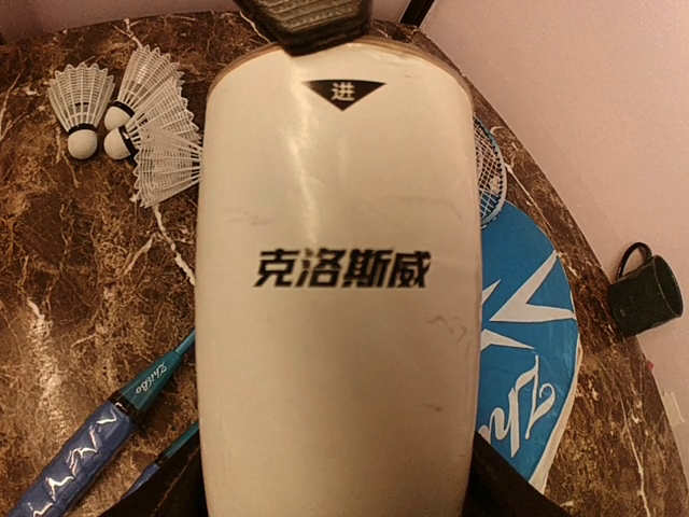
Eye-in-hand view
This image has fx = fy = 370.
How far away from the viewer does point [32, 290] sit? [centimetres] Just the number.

19.7

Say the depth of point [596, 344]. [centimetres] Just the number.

36.0

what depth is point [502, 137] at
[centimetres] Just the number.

49.0

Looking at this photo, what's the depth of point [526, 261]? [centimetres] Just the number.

34.5

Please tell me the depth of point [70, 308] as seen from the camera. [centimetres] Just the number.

20.3

